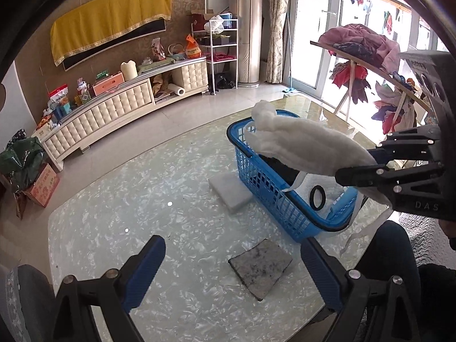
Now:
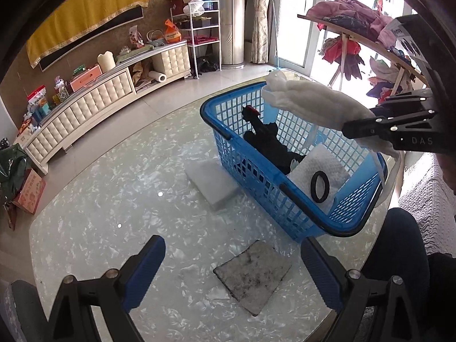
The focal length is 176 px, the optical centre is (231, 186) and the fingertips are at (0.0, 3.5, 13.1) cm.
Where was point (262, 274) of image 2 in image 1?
[267, 266]
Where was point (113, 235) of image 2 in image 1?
[140, 228]
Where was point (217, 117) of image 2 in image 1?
[239, 138]
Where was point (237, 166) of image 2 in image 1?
[253, 178]
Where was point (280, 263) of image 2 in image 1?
[283, 258]
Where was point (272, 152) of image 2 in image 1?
[281, 169]
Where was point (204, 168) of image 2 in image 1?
[224, 179]
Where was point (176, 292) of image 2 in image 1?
[194, 278]
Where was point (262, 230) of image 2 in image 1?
[269, 231]
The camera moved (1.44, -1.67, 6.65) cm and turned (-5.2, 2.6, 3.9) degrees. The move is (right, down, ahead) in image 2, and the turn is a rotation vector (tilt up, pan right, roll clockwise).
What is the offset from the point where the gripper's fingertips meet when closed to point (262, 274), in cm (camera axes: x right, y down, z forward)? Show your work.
In image 1: (267, 266)
Lens distortion: large, but it has little effect on this depth
With the camera's turn undone = (267, 266) rotated by (5.2, -2.6, -3.9) degrees = (262, 245)
Shift in y = 245 - 274 = -29 px
Pixels from centre = 245 - 186 = 59 px
Depth = (focal length × move down - pixels from centre × move ahead) / shift = (176 × (-1.67) - 59 × 6.65) / (-29) = (-293.92 - 392.35) / (-29) = -686.27 / (-29) = 23.7 cm
Right of the camera ≈ 4.5 cm
Down from the camera ≈ 13.1 cm
Offset = (right, down, depth) - fingertips = (4.5, 13.1, 23.7) - (0.0, 3.5, 13.1) = (4.5, 9.6, 10.6) cm
Would the fingertips close on that exact spot? no
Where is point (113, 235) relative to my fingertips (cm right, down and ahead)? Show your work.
In image 1: (140, 228)
Lens distortion: too large to triangulate
Estimated depth ≈ 25.8 cm
Right of the camera ≈ -21.6 cm
Down from the camera ≈ 8.8 cm
Offset = (right, down, depth) - fingertips = (-21.6, 8.8, 25.8) - (0.0, 3.5, 13.1) = (-21.6, 5.3, 12.7) cm
Would the fingertips close on that exact spot? no
